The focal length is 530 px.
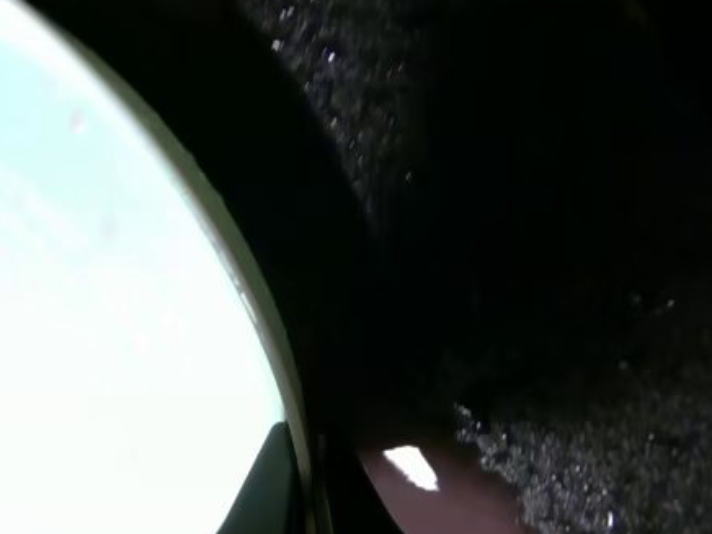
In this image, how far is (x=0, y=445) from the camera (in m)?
0.12

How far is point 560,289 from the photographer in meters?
0.09

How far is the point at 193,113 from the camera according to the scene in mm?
87

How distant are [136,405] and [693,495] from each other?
99 millimetres

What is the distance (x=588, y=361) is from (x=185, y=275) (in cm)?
6.9

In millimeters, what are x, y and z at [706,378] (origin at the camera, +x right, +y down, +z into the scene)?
(52, 17, 85)

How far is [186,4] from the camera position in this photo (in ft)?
0.27

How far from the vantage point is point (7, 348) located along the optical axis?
0.11m

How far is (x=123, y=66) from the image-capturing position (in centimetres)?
8.6

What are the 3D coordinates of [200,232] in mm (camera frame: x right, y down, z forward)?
(-27, -6, 90)

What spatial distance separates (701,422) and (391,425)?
0.05 metres

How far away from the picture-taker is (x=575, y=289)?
0.09 meters

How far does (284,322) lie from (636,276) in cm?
5.6

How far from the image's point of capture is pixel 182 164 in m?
0.09

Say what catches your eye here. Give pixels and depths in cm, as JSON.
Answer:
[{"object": "plate", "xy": [20, 257], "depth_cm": 10.0}]
